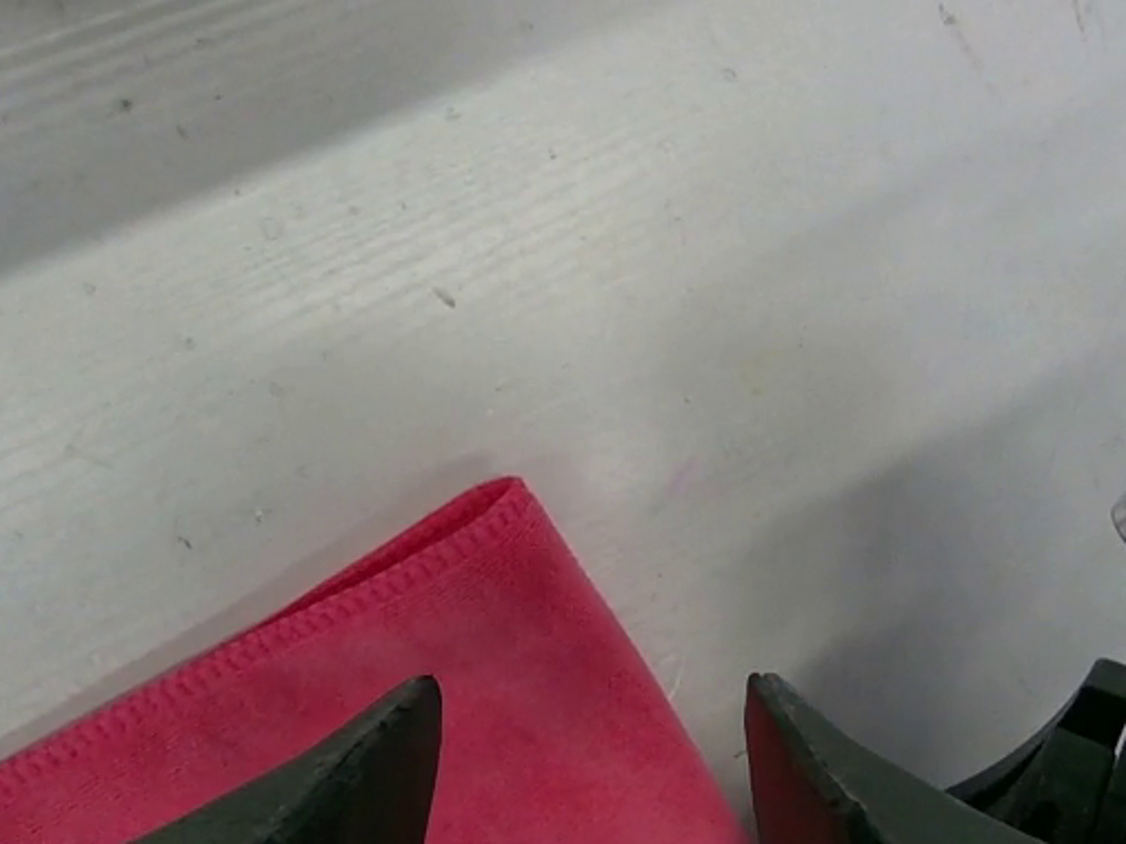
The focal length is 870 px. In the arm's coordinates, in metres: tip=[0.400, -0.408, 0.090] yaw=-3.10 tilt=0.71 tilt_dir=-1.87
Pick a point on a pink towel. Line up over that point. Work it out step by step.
Pink towel: pixel (580, 838)
Going straight down, the gripper lands at: (531, 595)
Error right in the image ≈ 0.013 m
Error up in the image ≈ -0.068 m
Image right, in the arm's axes = (cos(yaw), sin(yaw)) = (cos(-3.10), sin(-3.10)) = (-0.999, -0.042)
Image up, in the arm's axes = (-sin(yaw), cos(yaw)) = (0.042, -0.999)
Move = error right × image right + error up × image up = 0.013 × (-0.999, -0.042) + (-0.068) × (0.042, -0.999) = (-0.016, 0.067) m
Target = tip + move = (0.400, -0.408) + (-0.016, 0.067) = (0.384, -0.341) m
Length of the move = √((-0.016)² + 0.067²) = 0.069 m
Already lined up (within 0.02 m)? 0.069 ≥ 0.02, so no
